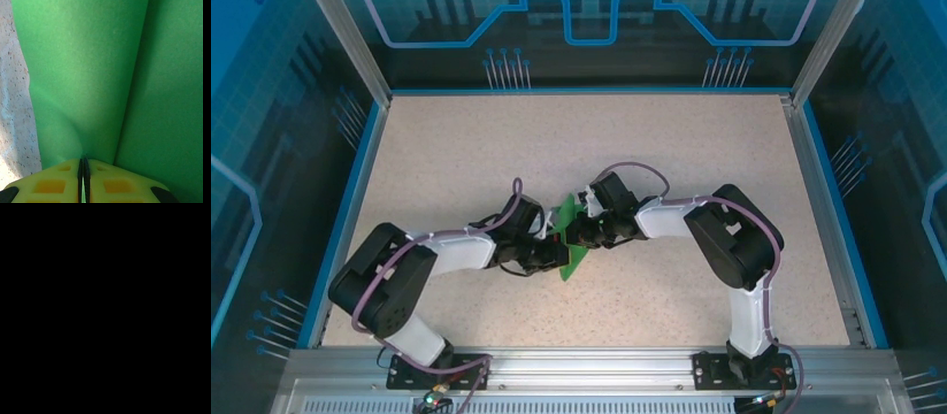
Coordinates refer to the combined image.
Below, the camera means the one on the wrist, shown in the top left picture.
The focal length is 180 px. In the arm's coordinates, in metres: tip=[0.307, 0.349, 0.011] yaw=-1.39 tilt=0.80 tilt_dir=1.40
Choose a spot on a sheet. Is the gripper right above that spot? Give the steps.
Sheet: pixel (85, 55)
Where the gripper would land: (89, 164)
Error right in the picture ≈ 0.000 m
Error up in the picture ≈ 0.055 m
Picture right, in the arm's axes = (cos(yaw), sin(yaw)) = (cos(-1.39), sin(-1.39)) = (0.180, -0.984)
Picture up, in the arm's axes = (-sin(yaw), cos(yaw)) = (0.984, 0.180)
Move = error right * picture right + error up * picture up = 0.000 * (0.180, -0.984) + 0.055 * (0.984, 0.180) = (0.054, 0.010) m
Target = tip + move = (0.307, 0.349) + (0.054, 0.010) = (0.361, 0.359) m
Length of the move = sqrt(0.054^2 + 0.010^2) = 0.055 m
Lined up (within 0.02 m)? 0.055 >= 0.02, so no
